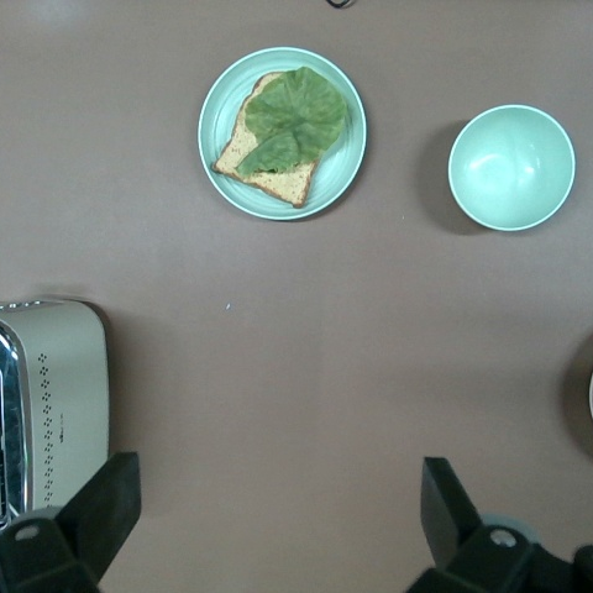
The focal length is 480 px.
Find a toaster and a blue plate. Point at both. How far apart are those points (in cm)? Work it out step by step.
Toaster: at (15, 371), depth ≈ 44.7 cm
Blue plate: at (341, 161), depth ≈ 56.9 cm
Difference across the image ≈ 39.1 cm
Depth difference = 56.9 - 44.7 = 12.2 cm
Distance = √(difference across the image² + depth difference²) = √(39.1² + 12.2²) = 41.0 cm
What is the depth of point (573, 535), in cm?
59.3
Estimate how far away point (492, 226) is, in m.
0.53
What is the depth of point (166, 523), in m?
0.63
